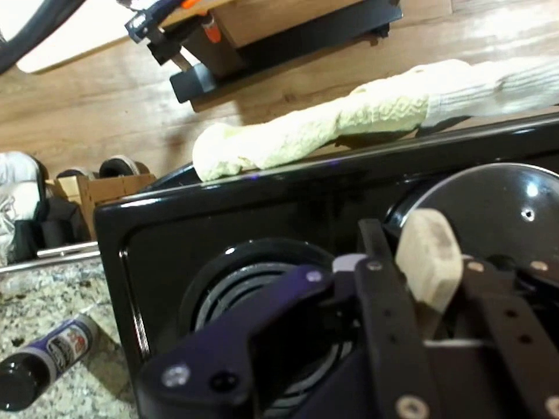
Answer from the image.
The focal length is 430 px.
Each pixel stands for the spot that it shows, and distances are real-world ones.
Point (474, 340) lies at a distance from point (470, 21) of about one hundred forty centimetres.
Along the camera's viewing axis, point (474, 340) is nine centimetres out.
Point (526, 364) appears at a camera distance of eight centimetres.
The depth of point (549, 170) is thirty-four centimetres.
